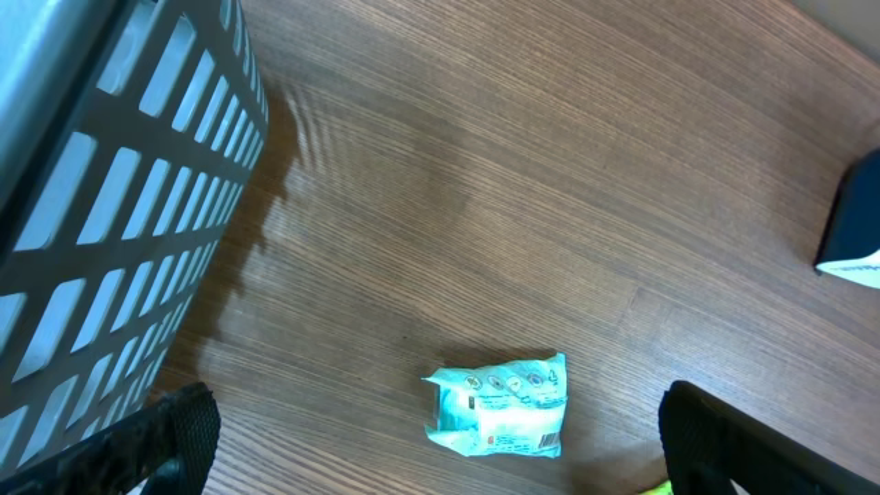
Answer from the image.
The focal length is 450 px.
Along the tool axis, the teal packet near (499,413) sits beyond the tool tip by 15.8 centimeters.
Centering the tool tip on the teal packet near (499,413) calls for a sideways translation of 4.1 centimeters right.
